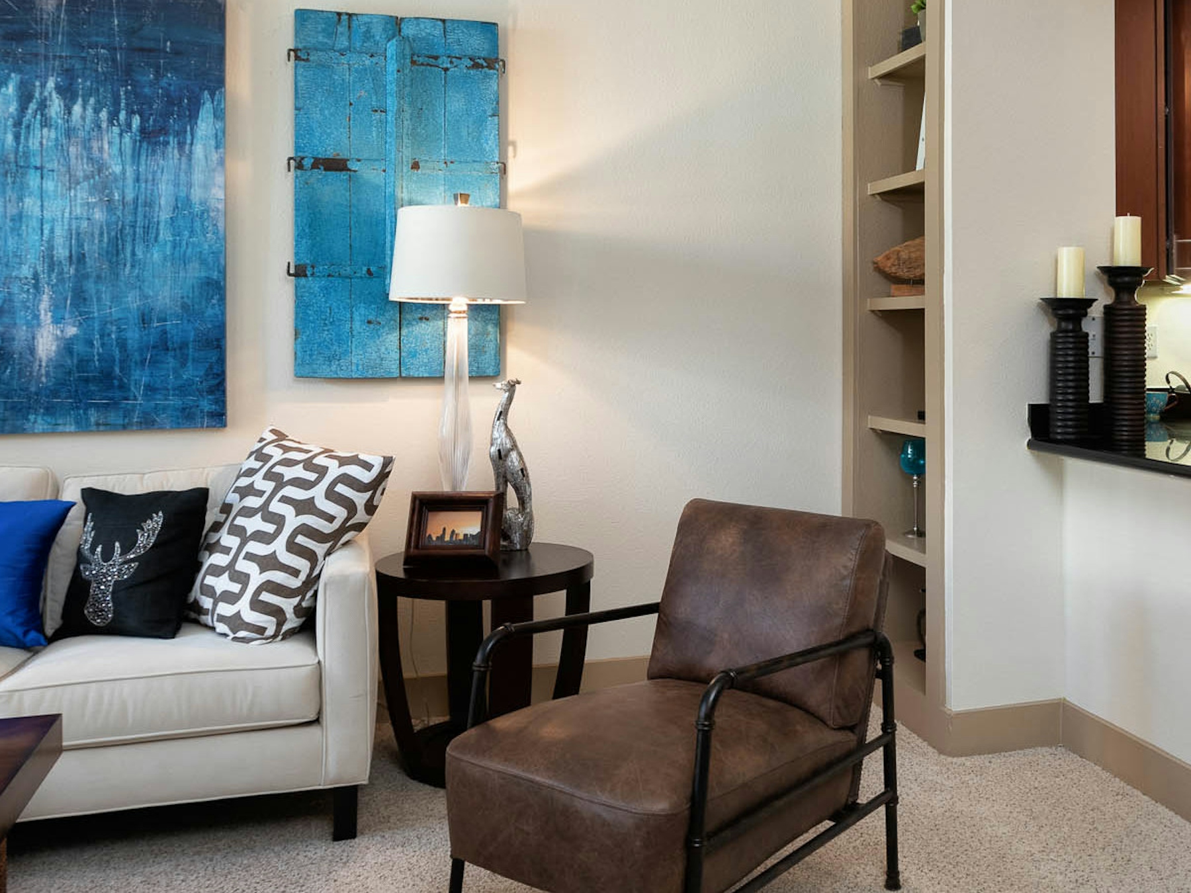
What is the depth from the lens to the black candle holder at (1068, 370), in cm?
314.3
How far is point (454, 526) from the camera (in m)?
3.04
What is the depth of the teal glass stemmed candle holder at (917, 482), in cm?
365.8
